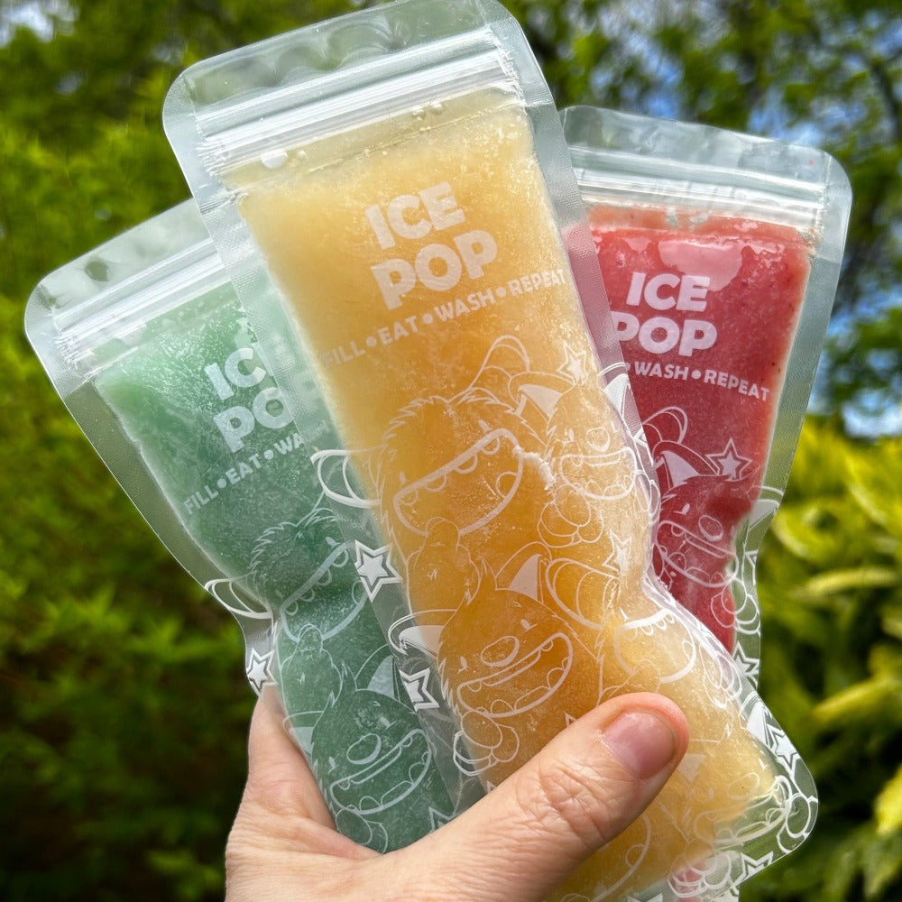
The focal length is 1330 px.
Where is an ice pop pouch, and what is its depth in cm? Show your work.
Position in the image: (238, 503)
Opposite edges: (103, 246), (414, 837)
Apparent size = √((414 − 103)² + (837 − 246)²) = 668 px
Real size ≈ 15.9 cm
Distance = focal length × real size ÷ apparent size = 1330 × 15.9 ÷ 668 = 31.7 cm
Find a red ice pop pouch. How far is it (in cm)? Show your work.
Position in the image: (715, 327)
Opposite edges: (697, 124), (751, 675)
Apparent size = √((751 − 697)² + (675 − 124)²) = 554 px
Real size ≈ 13.2 cm
Distance = focal length × real size ÷ apparent size = 1330 × 13.2 ÷ 554 = 31.7 cm
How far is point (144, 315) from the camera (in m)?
0.318
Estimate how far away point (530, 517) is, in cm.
28.6
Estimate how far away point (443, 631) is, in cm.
29.2
